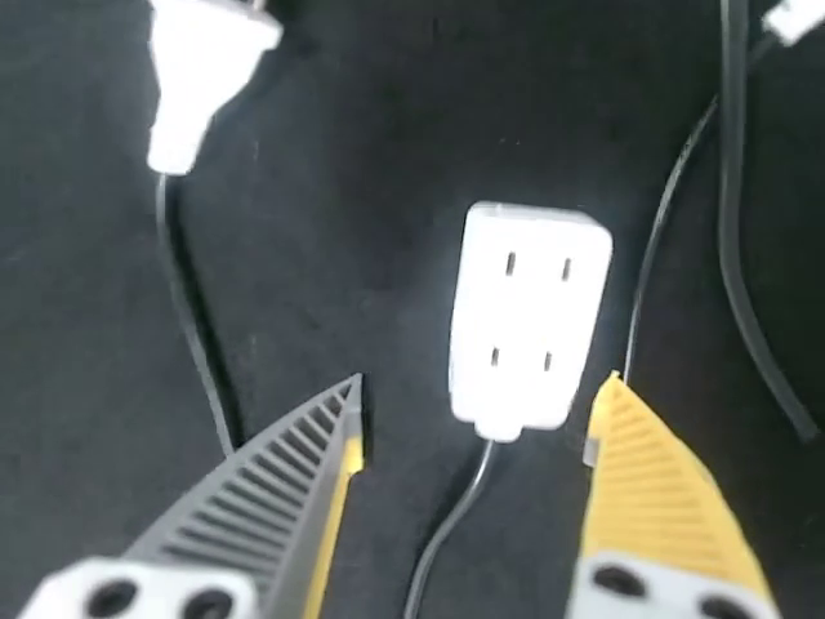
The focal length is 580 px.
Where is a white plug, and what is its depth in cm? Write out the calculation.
Pixel: (534, 263)
Opposite edges: (452, 314), (591, 334)
Size in the image = sqrt((591 - 452)**2 + (334 - 314)**2) = 140 px
Actual size ~ 3.1 cm
Distance from the camera = focal length * actual size / size in the image = 580 * 3.1 / 140 = 12.8 cm
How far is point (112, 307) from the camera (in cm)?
15.2
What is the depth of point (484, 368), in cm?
13.5
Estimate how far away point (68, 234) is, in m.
0.145
